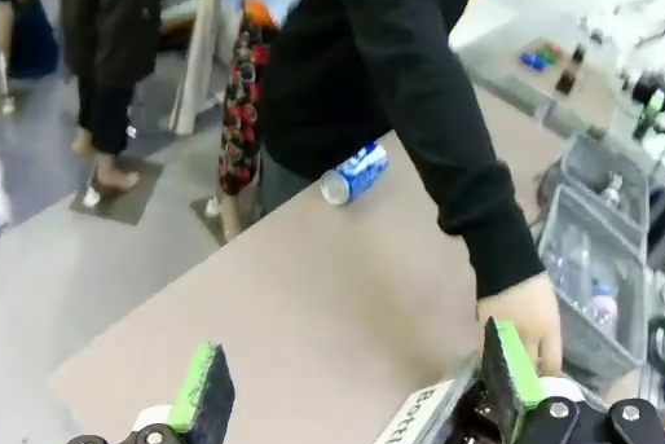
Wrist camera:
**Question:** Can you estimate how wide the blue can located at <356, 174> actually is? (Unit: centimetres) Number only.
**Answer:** 5.7

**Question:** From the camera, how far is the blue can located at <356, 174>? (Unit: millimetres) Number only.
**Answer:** 689

